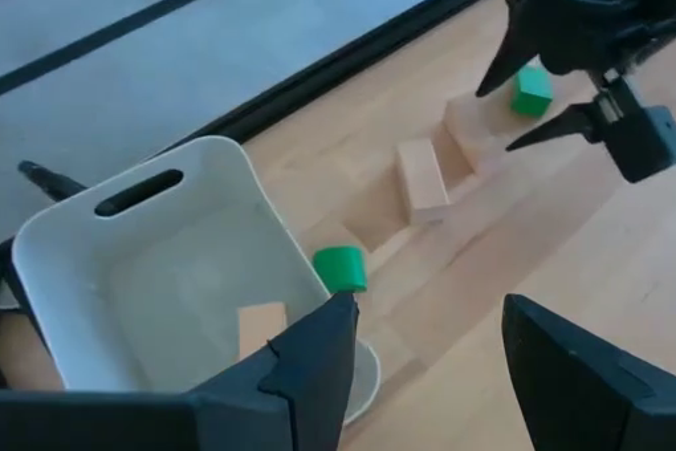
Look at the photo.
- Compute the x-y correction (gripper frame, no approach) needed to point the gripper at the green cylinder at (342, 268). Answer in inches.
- Move 1.9 inches to the left and 2.9 inches down.
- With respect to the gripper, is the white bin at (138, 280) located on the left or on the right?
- My answer: left.
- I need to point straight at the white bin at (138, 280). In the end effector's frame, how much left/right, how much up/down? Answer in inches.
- The sideways and vertical offset from the gripper's axis to the white bin at (138, 280) is 7.8 inches to the left and 3.1 inches down.
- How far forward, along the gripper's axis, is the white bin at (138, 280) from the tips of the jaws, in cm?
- Roughly 18.7 centimeters.
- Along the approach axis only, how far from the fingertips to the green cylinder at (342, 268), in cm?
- Still 19.3 centimeters.
